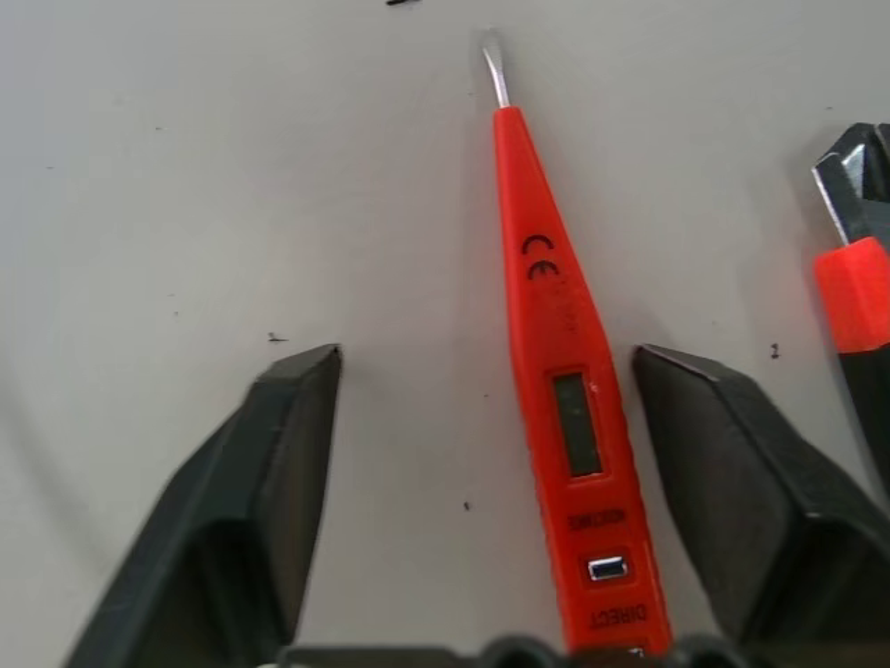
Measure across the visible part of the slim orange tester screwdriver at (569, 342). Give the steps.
Real size ≈ 1.6 cm
Edge pixels: (512, 354), (604, 335)
Size in pixels = √((604 - 512)² + (354 - 335)²) = 94 px
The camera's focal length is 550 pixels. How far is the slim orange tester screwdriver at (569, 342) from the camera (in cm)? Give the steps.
Distance from the camera = focal length × real size / size in pixels = 550 × 1.6 / 94 = 9.4 cm
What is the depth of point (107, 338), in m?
0.108
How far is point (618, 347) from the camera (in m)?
0.101
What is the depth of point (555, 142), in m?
0.104
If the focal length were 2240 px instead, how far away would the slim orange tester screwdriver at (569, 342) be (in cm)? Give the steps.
Distance from the camera = focal length × real size / size in pixels = 2240 × 1.6 / 94 = 38.1 cm
